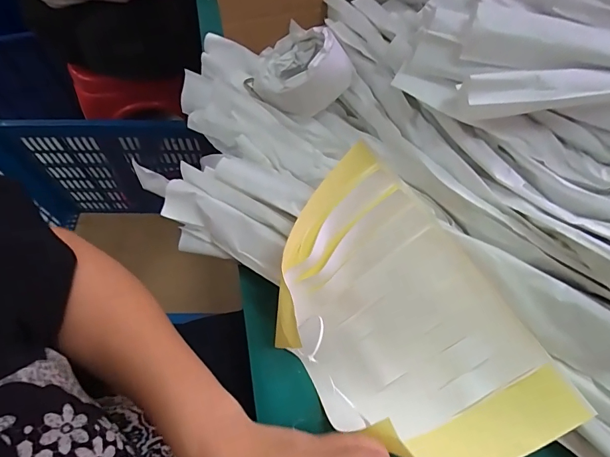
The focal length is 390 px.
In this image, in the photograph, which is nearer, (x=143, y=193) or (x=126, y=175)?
(x=126, y=175)

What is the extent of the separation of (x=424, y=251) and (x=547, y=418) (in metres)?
0.153

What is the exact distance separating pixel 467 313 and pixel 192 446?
0.755 ft

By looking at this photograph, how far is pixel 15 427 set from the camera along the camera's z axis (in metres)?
0.189

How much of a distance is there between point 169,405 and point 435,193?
0.294 metres

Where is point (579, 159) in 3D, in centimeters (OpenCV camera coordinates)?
(25.6, -6.5, 36.6)

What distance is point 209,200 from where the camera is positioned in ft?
1.325

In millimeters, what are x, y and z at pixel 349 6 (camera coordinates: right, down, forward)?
(57, -285, 503)

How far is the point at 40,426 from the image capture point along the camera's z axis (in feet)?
0.652

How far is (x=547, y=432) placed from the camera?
0.292 m

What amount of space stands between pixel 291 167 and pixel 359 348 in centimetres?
20.4

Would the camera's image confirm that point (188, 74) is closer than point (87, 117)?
Yes

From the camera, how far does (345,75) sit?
43.1 cm

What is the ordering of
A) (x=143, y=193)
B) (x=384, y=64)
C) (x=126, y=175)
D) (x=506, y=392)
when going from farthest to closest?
(x=143, y=193) → (x=126, y=175) → (x=384, y=64) → (x=506, y=392)

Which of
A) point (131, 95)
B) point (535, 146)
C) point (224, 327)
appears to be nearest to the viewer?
point (535, 146)

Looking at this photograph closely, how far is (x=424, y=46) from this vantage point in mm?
363

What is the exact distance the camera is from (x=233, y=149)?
48.8 cm

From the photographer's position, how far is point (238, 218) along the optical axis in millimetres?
397

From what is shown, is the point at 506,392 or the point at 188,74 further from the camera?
the point at 188,74

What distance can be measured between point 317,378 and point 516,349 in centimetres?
17.0

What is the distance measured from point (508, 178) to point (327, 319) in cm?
20.6

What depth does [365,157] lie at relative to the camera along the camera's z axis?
30.9 centimetres

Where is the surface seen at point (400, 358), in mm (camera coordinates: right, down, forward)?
(84, 115, 347)
